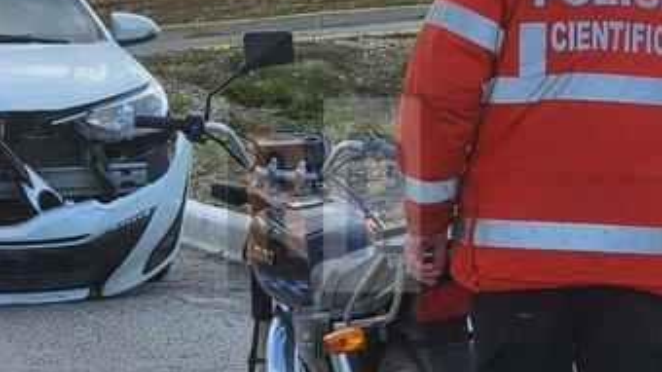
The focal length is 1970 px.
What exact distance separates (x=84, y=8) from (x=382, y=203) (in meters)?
5.70

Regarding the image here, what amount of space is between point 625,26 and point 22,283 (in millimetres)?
5478

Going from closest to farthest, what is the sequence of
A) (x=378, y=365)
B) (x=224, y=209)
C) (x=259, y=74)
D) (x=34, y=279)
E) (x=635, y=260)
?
(x=635, y=260) < (x=378, y=365) < (x=34, y=279) < (x=224, y=209) < (x=259, y=74)

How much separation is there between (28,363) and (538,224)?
4397 millimetres

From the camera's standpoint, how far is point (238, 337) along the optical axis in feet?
27.3

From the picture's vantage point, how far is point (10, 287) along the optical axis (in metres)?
8.88

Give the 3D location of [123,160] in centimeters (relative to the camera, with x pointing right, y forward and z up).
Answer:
(-95, 904, 12)

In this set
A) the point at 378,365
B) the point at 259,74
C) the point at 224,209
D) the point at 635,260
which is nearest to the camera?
the point at 635,260

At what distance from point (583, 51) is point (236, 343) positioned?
4560 millimetres

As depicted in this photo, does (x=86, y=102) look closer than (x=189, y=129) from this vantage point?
No

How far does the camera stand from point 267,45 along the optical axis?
5.07 metres

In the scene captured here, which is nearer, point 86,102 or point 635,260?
point 635,260

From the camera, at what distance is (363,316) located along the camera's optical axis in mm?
4495

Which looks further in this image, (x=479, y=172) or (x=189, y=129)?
(x=189, y=129)

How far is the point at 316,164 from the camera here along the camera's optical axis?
4.95 meters

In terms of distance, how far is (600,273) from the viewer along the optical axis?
148 inches

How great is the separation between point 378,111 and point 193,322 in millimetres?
3874

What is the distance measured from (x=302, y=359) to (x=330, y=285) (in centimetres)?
39

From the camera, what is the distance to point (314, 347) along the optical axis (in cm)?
483

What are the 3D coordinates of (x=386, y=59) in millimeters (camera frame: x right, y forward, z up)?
(474, 16851, 1080)

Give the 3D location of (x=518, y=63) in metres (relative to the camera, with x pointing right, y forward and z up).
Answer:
(0.36, 3.81, 0.24)

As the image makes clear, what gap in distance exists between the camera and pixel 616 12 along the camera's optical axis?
3.81m

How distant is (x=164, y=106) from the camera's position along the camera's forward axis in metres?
9.11
